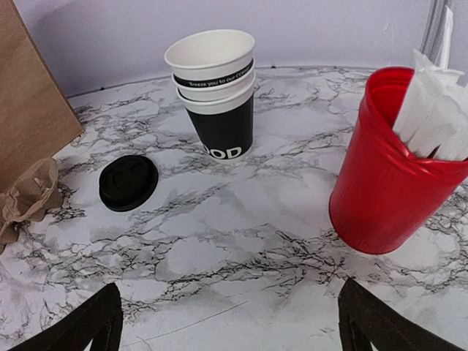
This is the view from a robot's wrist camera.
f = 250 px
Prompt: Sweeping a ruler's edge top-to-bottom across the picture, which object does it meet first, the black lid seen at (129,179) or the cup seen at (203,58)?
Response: the cup

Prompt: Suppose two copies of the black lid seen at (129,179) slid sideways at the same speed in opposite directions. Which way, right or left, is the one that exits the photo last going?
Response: right

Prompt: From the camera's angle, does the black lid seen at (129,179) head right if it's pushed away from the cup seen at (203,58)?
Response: no

